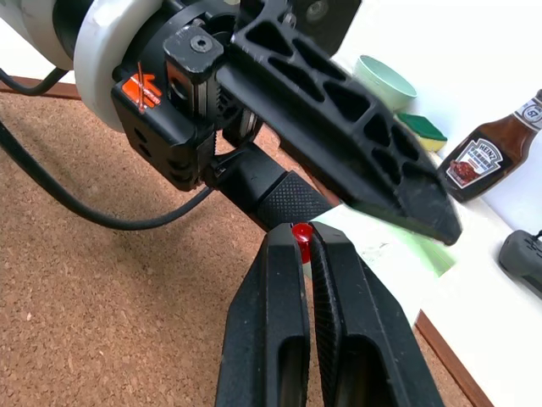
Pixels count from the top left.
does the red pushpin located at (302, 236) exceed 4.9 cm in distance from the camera yes
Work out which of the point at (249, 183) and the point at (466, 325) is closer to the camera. the point at (249, 183)
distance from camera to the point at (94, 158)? 22.6 cm
